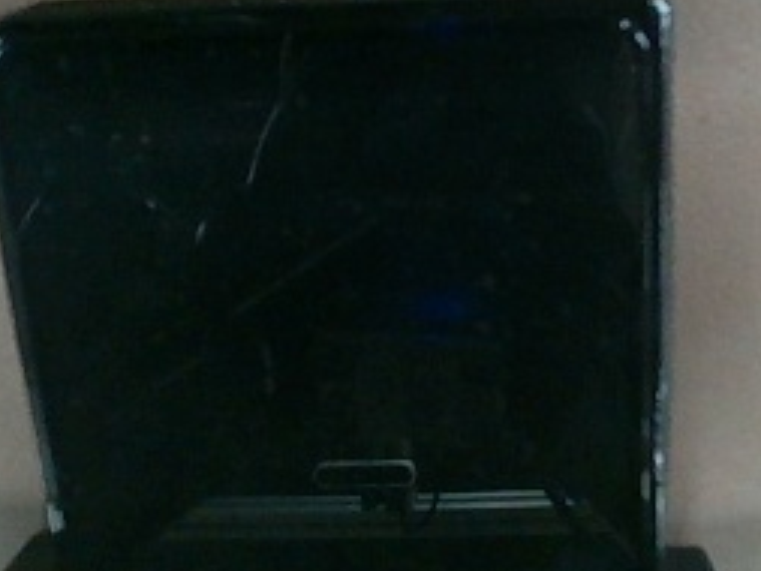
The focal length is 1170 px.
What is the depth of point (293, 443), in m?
0.128
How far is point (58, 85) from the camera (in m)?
0.116
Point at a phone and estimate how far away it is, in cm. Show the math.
Position in the image: (332, 241)
Edges: (40, 429), (663, 429)
Size in pixels = 663 - 40 = 623 px
True size ≈ 6.9 cm
Distance from the camera = focal length · true size / size in pixels = 1170 · 6.9 / 623 = 13.0 cm
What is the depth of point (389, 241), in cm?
12.1
